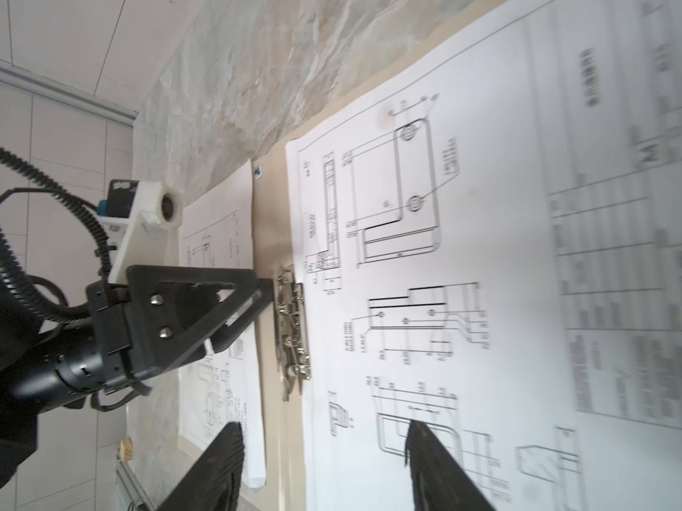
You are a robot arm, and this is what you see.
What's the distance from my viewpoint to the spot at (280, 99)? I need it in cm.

approximately 27.4 cm

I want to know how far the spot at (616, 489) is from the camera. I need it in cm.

approximately 11.0 cm

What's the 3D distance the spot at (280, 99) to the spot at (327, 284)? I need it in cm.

approximately 17.6 cm

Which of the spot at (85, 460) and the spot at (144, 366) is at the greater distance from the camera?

the spot at (85, 460)

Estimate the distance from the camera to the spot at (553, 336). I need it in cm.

approximately 12.7 cm

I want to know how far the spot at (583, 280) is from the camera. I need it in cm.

approximately 12.2 cm

